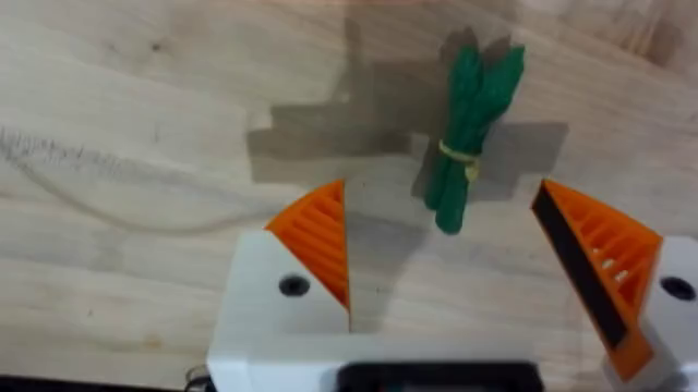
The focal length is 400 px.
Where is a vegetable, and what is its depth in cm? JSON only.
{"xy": [469, 137], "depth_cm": 21.3}
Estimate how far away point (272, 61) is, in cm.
20.2
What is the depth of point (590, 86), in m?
0.225
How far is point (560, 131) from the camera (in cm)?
23.7
